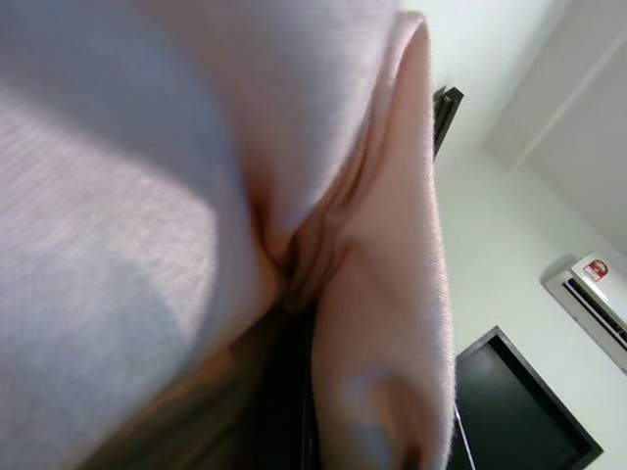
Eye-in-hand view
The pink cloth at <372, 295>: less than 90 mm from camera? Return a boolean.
True

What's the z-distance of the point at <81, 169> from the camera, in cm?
Estimated at 6.9 cm.

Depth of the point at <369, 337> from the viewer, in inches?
The depth is 2.6 in.

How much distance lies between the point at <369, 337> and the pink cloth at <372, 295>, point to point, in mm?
Looks like 7 mm.

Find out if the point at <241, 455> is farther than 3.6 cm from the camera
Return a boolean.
True

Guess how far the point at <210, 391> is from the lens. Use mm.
It's roughly 74 mm from the lens.

